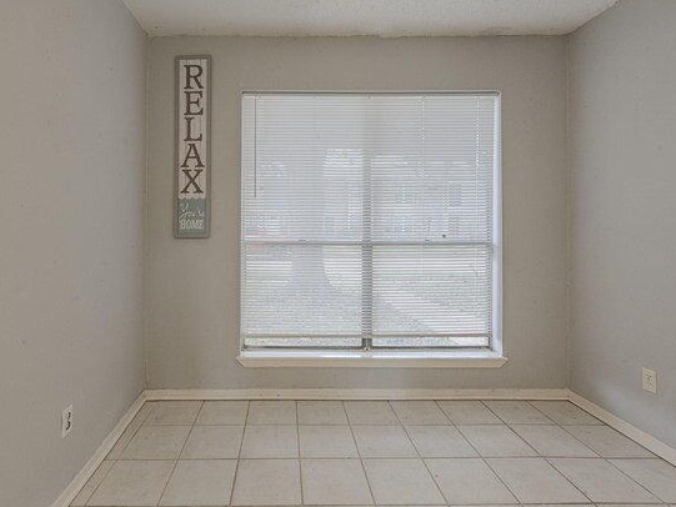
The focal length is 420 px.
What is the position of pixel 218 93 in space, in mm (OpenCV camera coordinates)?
(-815, -1088, 2804)

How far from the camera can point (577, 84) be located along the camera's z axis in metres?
2.85

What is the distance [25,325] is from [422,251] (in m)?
2.30

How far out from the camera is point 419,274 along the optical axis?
2963 mm

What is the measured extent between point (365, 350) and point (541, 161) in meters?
1.79

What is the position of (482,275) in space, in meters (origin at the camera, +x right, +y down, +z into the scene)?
(1.03, 0.16, 3.00)

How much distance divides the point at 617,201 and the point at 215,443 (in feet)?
8.75

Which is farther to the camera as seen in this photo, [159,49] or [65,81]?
[159,49]

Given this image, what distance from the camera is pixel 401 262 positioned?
2.95 meters

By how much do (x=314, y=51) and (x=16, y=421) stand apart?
261cm

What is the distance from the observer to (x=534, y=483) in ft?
6.38

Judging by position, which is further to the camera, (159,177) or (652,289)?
(159,177)

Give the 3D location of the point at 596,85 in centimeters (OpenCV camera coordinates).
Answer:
(161, -105, 268)

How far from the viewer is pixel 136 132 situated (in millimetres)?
2606

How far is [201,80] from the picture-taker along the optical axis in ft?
9.14

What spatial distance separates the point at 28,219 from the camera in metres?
1.49

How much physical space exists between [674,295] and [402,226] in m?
1.52

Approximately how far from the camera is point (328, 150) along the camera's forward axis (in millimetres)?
2889

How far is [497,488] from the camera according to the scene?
190cm

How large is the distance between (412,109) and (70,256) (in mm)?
2282

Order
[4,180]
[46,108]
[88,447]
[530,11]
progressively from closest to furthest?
1. [4,180]
2. [46,108]
3. [88,447]
4. [530,11]

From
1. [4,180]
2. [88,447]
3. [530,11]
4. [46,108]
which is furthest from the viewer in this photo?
[530,11]

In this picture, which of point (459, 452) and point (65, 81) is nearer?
point (65, 81)
